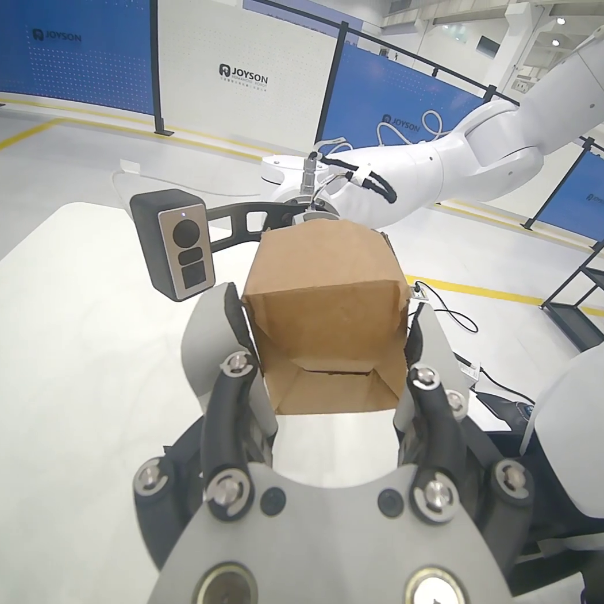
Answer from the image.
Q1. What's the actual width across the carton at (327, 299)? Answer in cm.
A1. 6.4

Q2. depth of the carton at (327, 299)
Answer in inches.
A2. 4.2

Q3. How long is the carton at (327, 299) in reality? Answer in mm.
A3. 95

